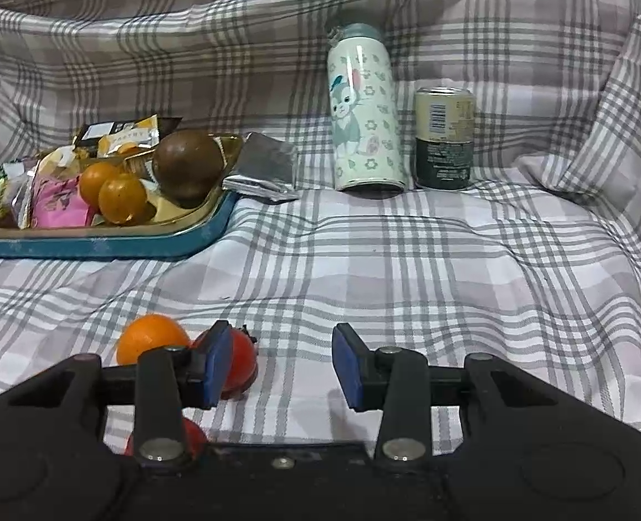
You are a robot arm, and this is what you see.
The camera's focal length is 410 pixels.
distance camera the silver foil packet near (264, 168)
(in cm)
approximately 37.4 cm

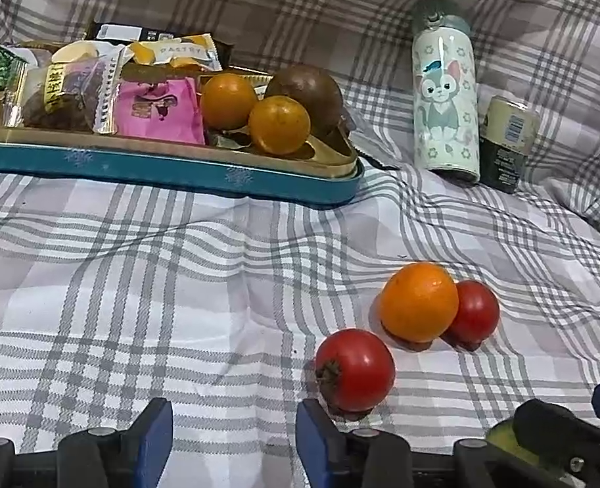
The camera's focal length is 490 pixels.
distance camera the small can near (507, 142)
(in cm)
approximately 46.5 cm

